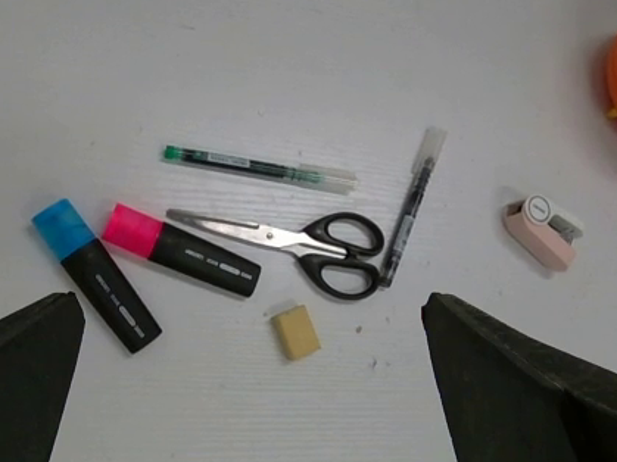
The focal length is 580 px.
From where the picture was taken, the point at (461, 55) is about 19.9 in away.
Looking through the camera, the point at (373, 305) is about 16.6 in away.
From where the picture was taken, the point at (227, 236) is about 15.5 in away.
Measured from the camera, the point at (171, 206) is 15.1 in away.
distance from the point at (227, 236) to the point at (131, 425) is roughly 5.4 in
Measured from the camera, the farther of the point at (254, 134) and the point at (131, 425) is the point at (254, 134).
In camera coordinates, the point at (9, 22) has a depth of 14.6 in.
